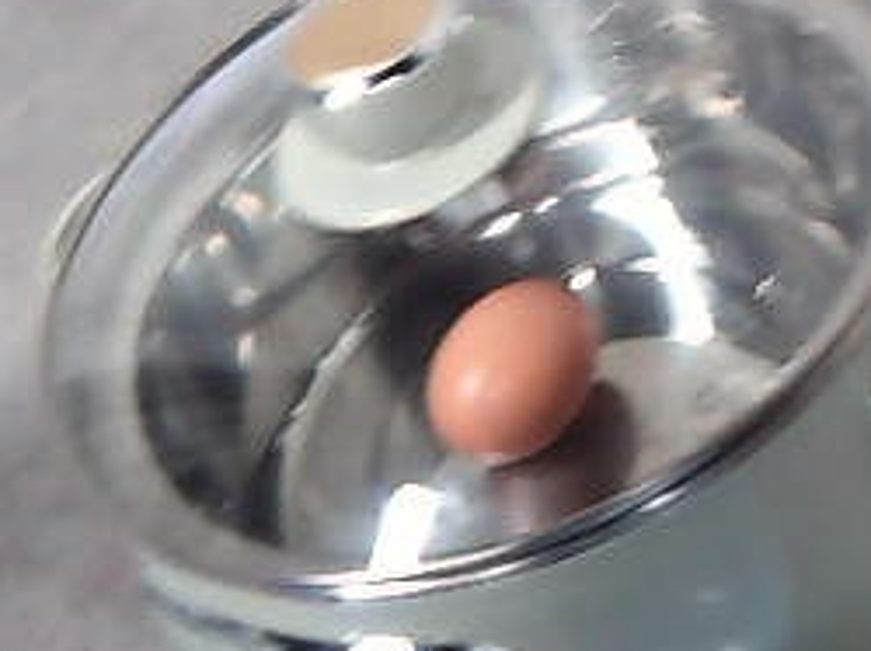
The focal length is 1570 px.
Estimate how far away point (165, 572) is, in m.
0.383
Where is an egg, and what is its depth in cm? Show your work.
Location: (513, 360)
Edges: (444, 440), (579, 304)
Size in the image = sqrt((579 - 444)**2 + (440 - 304)**2) = 192 px
Real size ~ 5.4 cm
Depth = focal length * real size / size in the image = 1570 * 5.4 / 192 = 44.2 cm
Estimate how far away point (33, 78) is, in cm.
81.5
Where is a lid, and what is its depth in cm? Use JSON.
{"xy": [663, 102], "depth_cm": 45.2}
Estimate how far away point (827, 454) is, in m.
0.335
